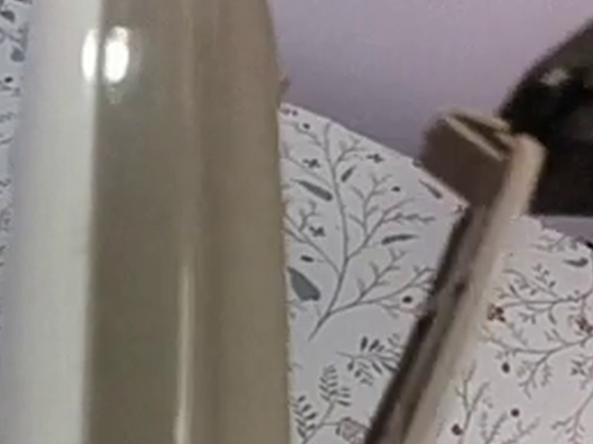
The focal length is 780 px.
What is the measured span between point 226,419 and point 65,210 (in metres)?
0.018

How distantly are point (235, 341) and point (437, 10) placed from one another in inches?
25.34

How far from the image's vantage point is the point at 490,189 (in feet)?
0.269

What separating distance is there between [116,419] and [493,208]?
51 millimetres

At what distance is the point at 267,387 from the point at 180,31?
2.8cm

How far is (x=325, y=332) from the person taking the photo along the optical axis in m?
0.464

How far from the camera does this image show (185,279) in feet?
0.163

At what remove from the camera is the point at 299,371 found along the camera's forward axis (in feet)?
1.420

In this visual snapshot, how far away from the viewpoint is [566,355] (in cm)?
50.8

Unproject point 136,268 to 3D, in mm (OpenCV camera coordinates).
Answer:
(-10, 3, 49)

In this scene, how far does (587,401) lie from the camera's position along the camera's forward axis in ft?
1.566

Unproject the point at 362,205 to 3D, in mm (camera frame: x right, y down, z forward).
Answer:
(48, -12, 582)

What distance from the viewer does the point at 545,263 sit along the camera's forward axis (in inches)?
23.14

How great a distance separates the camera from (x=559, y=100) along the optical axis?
79 mm
